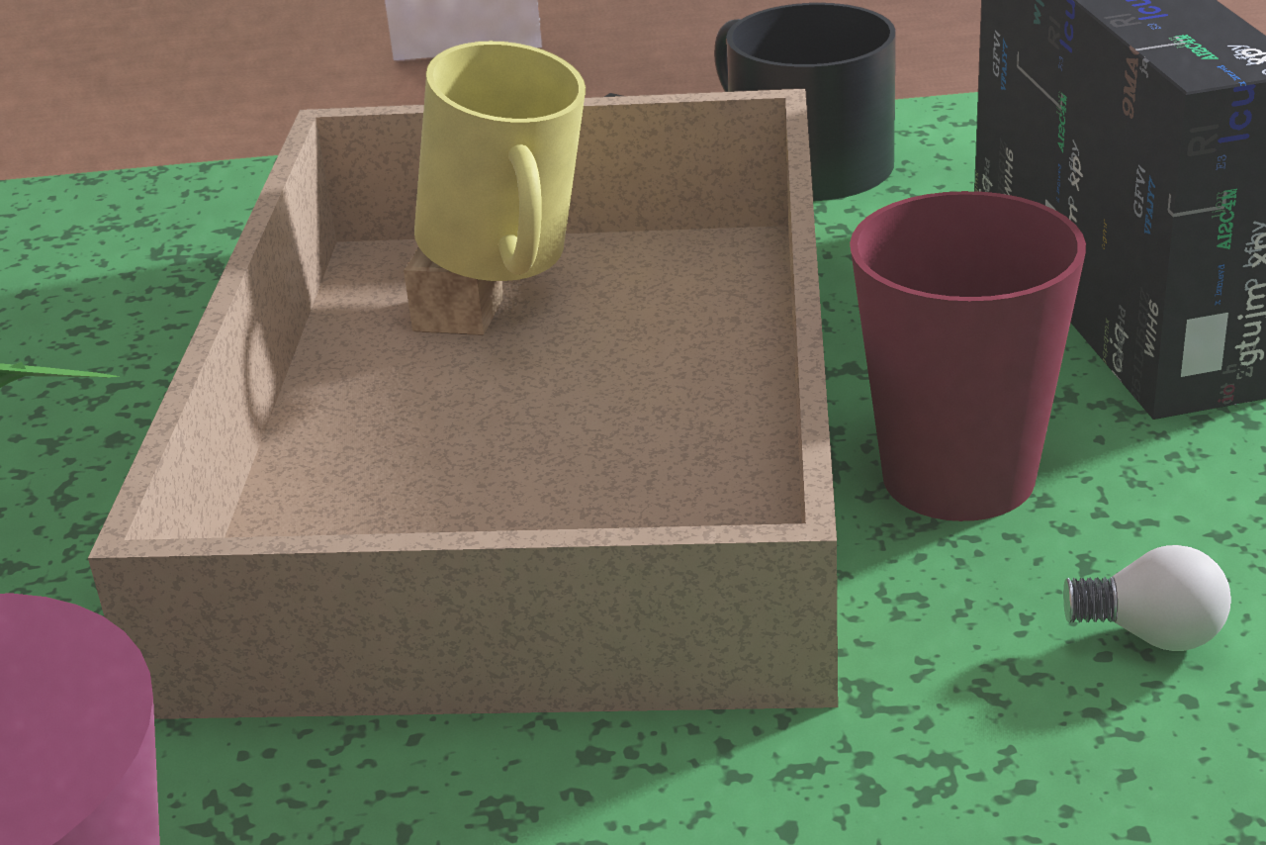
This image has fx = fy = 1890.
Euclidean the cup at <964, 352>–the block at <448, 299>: 28.9 centimetres.
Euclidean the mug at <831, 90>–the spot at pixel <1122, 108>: 21.7 centimetres.
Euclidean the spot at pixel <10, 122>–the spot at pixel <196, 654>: 245.5 centimetres.
